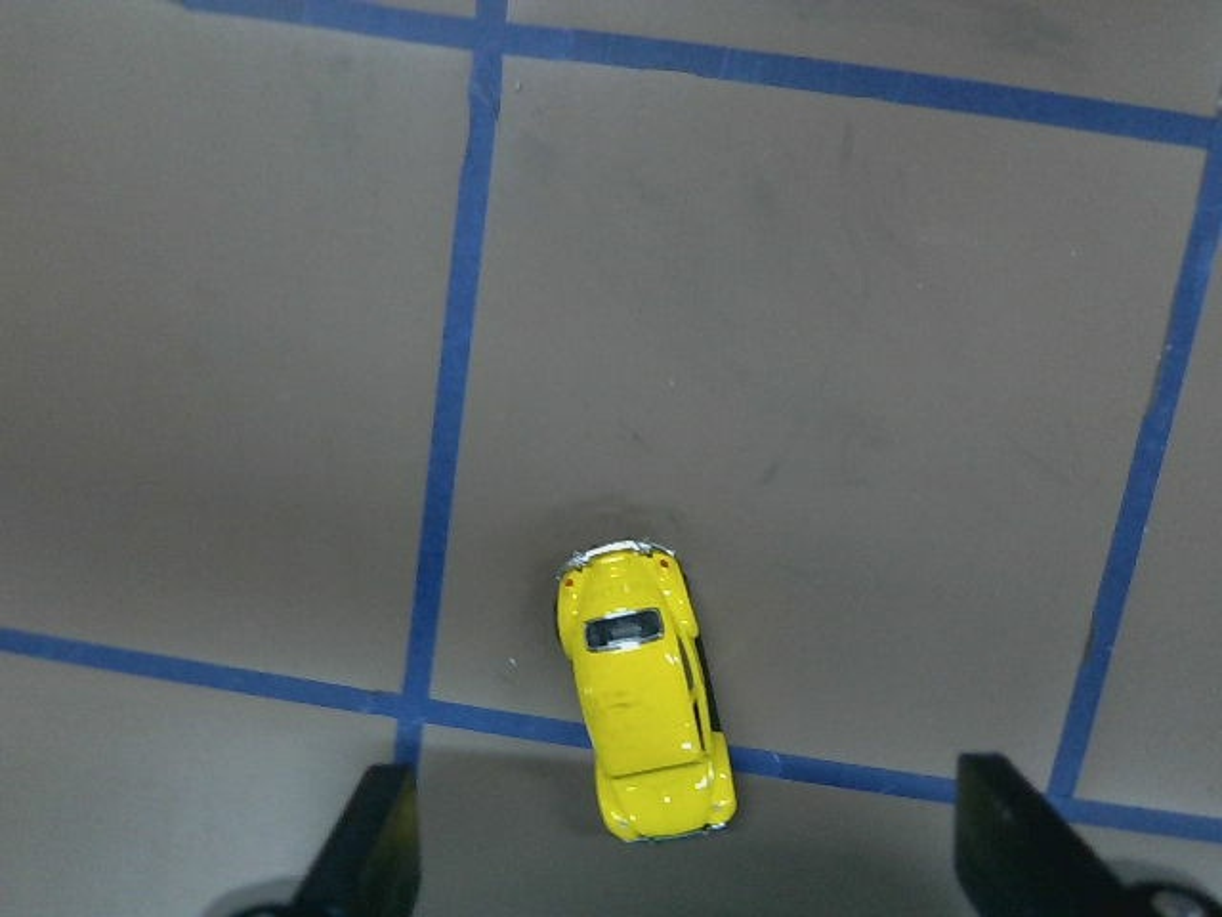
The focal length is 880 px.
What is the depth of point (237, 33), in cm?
29.2
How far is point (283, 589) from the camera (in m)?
0.325
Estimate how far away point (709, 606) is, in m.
0.319
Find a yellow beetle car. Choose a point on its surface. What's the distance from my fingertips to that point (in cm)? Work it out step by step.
Where the fingertips would meet: pixel (682, 784), depth: about 16.0 cm
Yellow beetle car: pixel (625, 619), depth: about 29.0 cm
Forward = object depth - fingertip depth = 29.0 - 16.0 = 13.0 cm
Right of the fingertips: about -1.0 cm
Down from the fingertips: about -0.5 cm
Straight-line distance = sqrt(forward^2 + right^2 + down^2) = sqrt(13.0^2 + (-1.0)^2 + (-0.5)^2) = 13.0 cm
